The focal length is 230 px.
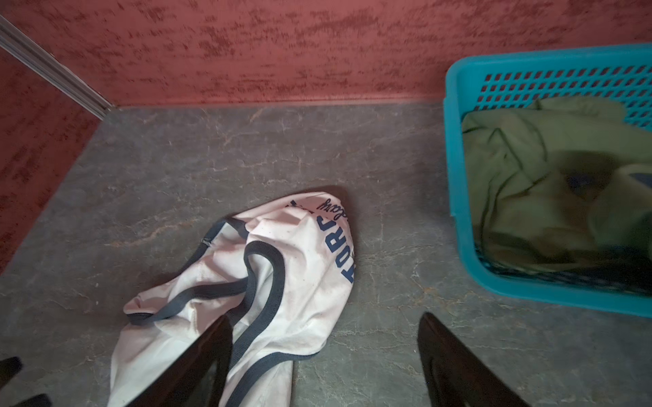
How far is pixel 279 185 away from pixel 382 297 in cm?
22.7

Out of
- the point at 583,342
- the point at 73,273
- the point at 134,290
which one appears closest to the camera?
the point at 583,342

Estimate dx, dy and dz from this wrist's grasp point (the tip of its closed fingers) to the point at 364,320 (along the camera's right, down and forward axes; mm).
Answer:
(55, 93, 194)

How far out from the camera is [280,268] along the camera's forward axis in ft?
0.86

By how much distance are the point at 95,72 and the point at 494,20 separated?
77.9 cm

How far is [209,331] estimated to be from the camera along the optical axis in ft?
0.27

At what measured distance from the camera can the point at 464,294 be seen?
0.28 metres

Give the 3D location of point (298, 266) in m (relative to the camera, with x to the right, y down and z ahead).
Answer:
(-0.028, 0.075, 0.271)

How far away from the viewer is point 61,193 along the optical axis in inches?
19.28

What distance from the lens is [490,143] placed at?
28.1 centimetres

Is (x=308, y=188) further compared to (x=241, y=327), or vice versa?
(x=308, y=188)

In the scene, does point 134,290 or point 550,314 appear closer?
point 550,314

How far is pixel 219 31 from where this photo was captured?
38.2 centimetres

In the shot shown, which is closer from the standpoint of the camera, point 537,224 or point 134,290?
point 537,224

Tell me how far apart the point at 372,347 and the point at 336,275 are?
0.09 m

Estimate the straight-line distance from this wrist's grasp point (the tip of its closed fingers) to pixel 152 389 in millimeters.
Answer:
55

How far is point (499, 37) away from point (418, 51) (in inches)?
4.12

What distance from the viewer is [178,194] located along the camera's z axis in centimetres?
42.6

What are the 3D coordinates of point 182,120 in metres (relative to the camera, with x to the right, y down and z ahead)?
(-0.312, -0.164, 0.512)

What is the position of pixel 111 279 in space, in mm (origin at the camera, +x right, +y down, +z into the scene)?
(-350, 127, 380)

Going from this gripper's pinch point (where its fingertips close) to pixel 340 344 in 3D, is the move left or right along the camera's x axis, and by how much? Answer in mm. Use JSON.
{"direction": "right", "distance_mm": 24}

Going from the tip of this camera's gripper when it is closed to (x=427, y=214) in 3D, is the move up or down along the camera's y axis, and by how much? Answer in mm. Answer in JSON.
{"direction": "up", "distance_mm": 30}

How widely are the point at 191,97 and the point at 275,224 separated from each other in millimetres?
441

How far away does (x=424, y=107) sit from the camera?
398 millimetres

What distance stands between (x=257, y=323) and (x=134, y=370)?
0.15 metres

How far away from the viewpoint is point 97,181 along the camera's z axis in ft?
1.59

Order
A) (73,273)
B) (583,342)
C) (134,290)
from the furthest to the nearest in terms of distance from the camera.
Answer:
(73,273) > (134,290) > (583,342)
